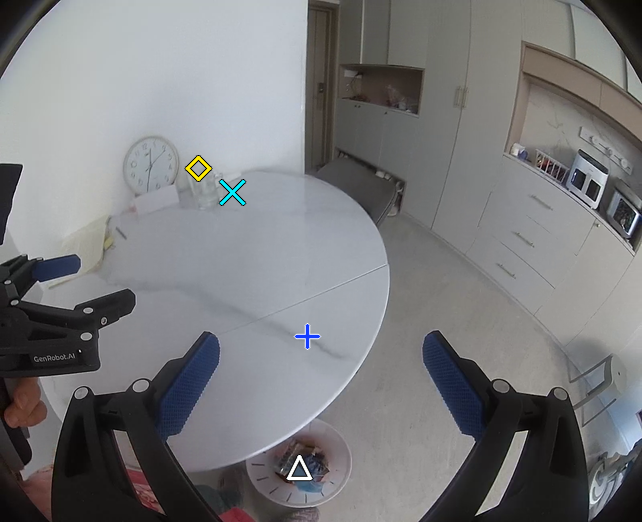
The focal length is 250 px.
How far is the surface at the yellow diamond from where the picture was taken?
36.7 inches.
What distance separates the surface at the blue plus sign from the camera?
About 18.5 inches from the camera.
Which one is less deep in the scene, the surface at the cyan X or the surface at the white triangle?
Looks like the surface at the white triangle.
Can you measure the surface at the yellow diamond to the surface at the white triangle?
Close to 46.9 inches.
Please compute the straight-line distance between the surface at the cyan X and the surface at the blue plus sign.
~28.2 inches
